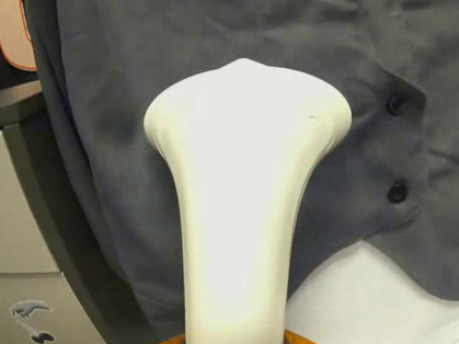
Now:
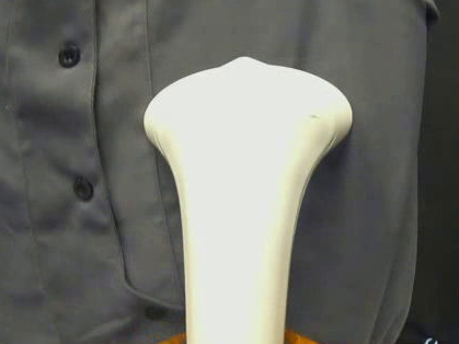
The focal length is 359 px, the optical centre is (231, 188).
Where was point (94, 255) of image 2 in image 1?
[333, 51]
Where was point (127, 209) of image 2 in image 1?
[367, 8]
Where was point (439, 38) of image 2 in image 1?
out of view
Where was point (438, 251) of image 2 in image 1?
out of view
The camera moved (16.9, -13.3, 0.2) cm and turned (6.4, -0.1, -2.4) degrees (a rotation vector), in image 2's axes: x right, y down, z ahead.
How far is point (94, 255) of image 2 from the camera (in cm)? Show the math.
Same point in image 1: (333, 51)
Lens distortion: too large to triangulate
Estimated depth ≈ 23.2 cm
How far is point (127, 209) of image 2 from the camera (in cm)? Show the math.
Same point in image 1: (367, 8)
Lens distortion: too large to triangulate
Estimated depth ≈ 22.4 cm
